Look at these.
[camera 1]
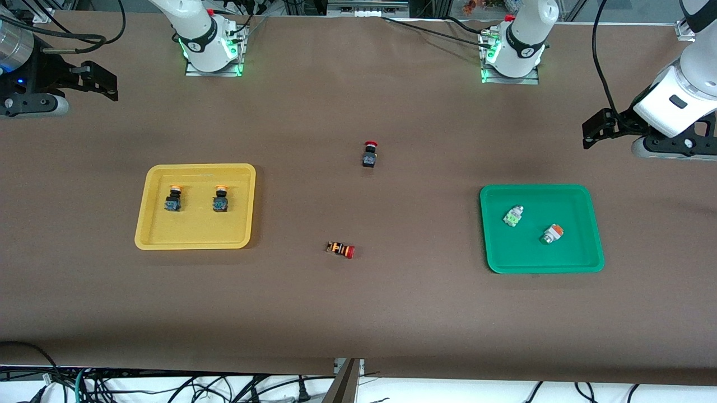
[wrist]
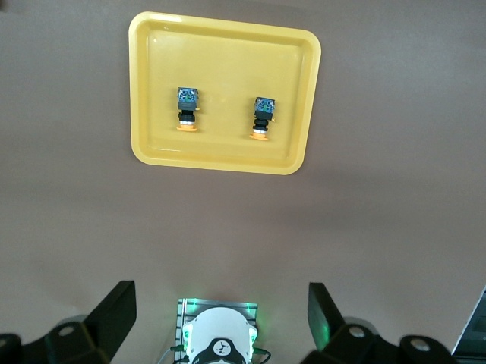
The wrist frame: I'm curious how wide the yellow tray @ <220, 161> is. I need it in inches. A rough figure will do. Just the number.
13
